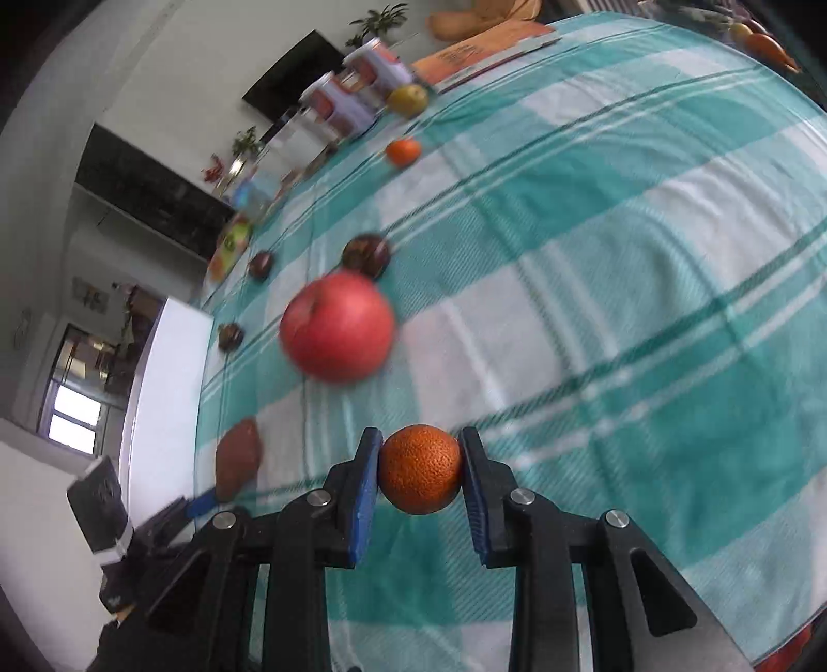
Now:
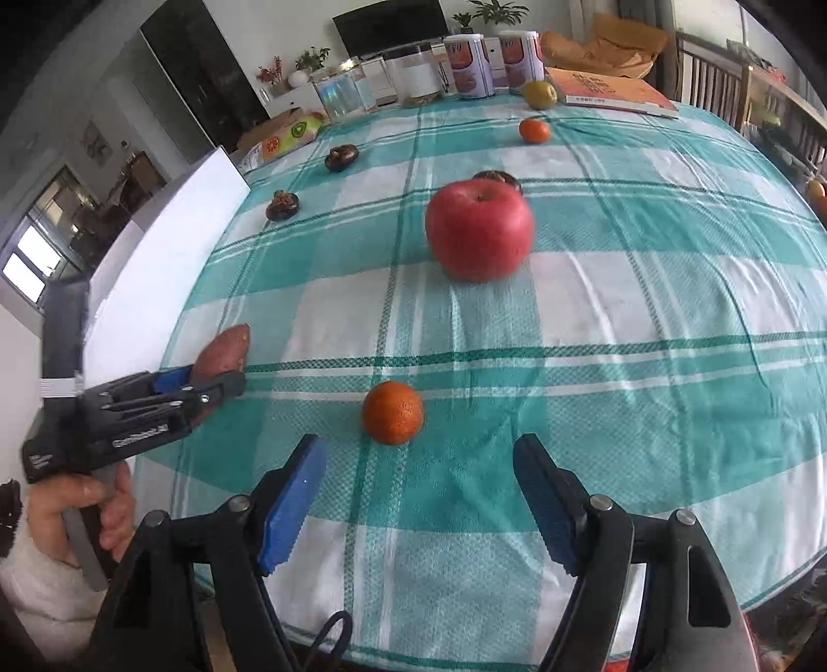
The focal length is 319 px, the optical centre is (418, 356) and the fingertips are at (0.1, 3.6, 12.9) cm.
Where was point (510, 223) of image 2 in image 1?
[344, 327]
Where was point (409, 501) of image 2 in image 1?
[349, 601]
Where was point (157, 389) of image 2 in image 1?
[190, 516]
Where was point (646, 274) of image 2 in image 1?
[543, 282]
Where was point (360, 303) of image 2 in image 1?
[289, 426]
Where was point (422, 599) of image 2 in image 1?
out of view
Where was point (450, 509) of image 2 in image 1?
[377, 607]
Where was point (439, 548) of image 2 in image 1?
[377, 637]
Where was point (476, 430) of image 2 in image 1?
[381, 539]
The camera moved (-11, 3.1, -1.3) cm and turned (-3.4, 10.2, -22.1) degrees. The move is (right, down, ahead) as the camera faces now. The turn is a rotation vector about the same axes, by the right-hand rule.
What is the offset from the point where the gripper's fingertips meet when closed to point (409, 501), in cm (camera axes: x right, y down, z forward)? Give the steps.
In image 1: (349, 601)
Lens distortion: too large to triangulate
Estimated depth ≈ 15.1 cm
Right of the camera ≈ -0.5 cm
Down from the camera ≈ 7.4 cm
Offset = (right, down, depth) - fingertips = (-0.5, 7.4, 15.1) - (0.1, 3.6, 12.9) = (-0.6, 3.8, 2.2) cm
Between the fingers? no
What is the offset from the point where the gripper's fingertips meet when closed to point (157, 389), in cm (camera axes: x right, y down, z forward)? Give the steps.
In image 1: (190, 516)
Lens distortion: too large to triangulate
Estimated depth ≈ 18.5 cm
Right of the camera ≈ -20.3 cm
Down from the camera ≈ 2.6 cm
Offset = (right, down, depth) - fingertips = (-20.3, 2.6, 18.5) - (0.1, 3.6, 12.9) = (-20.4, -1.0, 5.6) cm
Between the fingers? no
